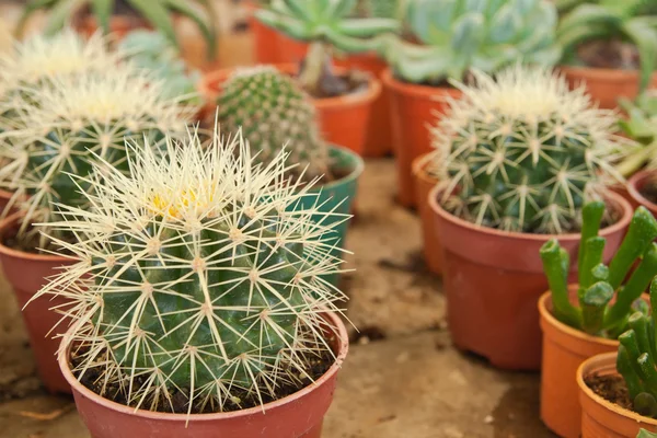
Prompt: 20 cm: is the terracotta pot at (504, 284) wider than that?
Response: no

Prompt: 30 cm: is the potted cactus at (516, 200) wider than that?
Response: no

Prompt: What's the overall length of the potted cactus at (516, 200)? I need it in cm.
Response: 17.0 cm

Prompt: What's the range from the camera to the terracotta pot at (504, 284)? I need it in cm.
Response: 67.5 cm

